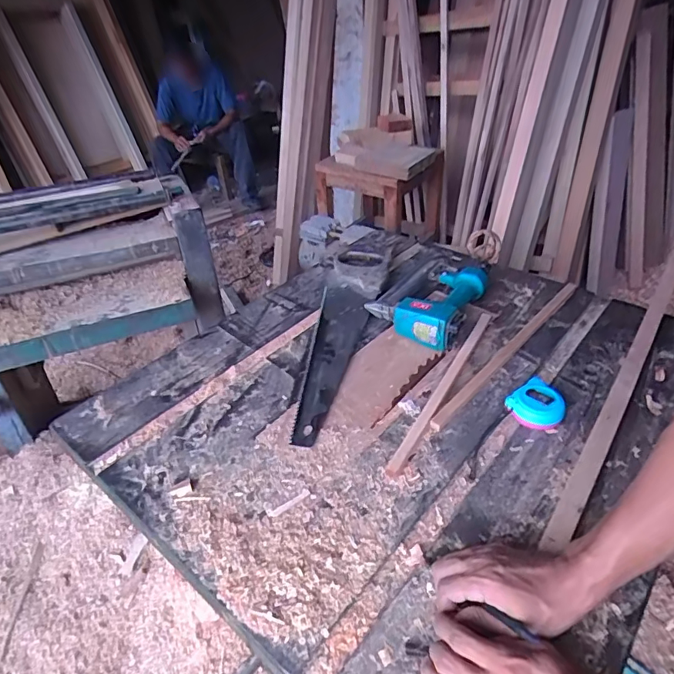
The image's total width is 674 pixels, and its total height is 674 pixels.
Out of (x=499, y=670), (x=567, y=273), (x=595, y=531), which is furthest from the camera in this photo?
(x=567, y=273)

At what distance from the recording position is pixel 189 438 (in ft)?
2.183

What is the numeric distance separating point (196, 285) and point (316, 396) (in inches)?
29.57

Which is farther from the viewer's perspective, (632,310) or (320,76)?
(320,76)

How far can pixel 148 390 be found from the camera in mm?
754

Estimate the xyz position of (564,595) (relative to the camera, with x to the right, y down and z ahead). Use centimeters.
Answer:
(19.0, 21.7, 40.8)

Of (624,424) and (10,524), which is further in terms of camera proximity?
(10,524)

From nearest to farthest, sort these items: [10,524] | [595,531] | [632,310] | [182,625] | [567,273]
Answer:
[595,531] → [632,310] → [182,625] → [10,524] → [567,273]

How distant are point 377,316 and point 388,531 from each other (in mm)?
402

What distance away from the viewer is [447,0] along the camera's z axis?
73.06 inches

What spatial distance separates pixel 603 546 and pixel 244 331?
2.053 feet

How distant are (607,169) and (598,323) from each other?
1.256 metres

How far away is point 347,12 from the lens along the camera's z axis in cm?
207.5

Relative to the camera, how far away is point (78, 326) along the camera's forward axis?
3.877 ft

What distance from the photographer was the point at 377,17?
72.26 inches

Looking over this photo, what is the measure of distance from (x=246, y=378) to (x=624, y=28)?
1.649m

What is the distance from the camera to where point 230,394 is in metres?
0.731

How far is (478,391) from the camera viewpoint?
2.270 feet

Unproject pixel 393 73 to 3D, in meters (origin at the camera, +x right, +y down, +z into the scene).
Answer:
(0.217, -1.018, 1.881)

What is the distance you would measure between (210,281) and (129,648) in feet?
2.883

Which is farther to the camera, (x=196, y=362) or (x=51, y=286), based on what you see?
(x=51, y=286)

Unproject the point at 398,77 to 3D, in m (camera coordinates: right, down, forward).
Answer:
(0.240, -1.012, 1.898)

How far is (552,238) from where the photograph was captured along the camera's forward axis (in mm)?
1769
